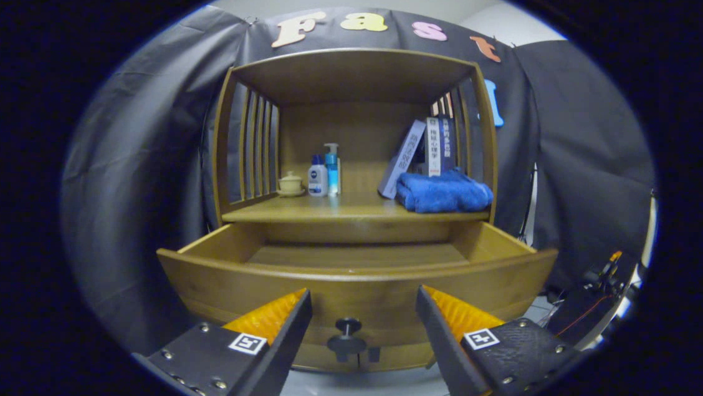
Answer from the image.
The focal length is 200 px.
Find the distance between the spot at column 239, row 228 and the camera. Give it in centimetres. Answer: approximately 37.4cm
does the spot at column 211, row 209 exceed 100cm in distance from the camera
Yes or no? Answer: no
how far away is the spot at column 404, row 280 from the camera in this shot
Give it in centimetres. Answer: approximately 15.4cm
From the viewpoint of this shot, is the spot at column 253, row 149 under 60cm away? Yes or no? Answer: yes
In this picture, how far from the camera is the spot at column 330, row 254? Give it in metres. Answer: approximately 0.418m
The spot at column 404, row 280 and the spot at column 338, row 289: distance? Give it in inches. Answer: approximately 2.2in
